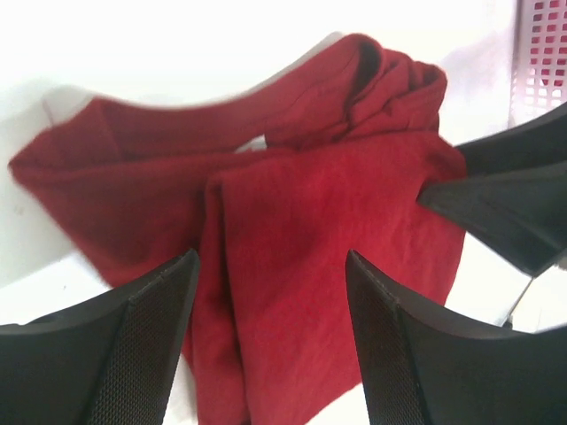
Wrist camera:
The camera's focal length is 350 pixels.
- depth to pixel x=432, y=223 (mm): 240
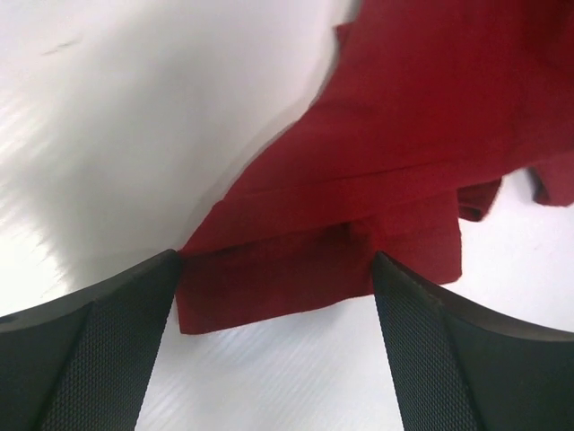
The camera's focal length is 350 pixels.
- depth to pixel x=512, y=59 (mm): 193
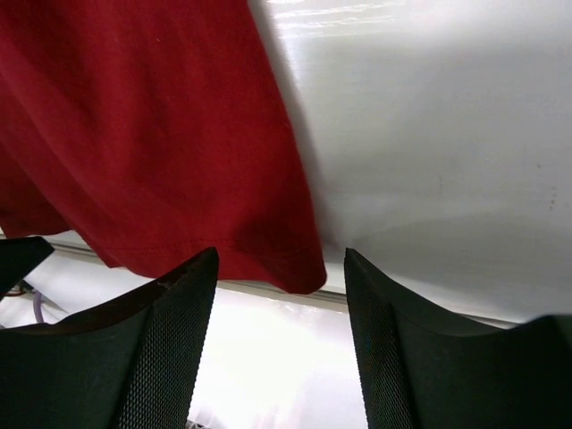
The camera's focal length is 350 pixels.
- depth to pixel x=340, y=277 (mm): 166
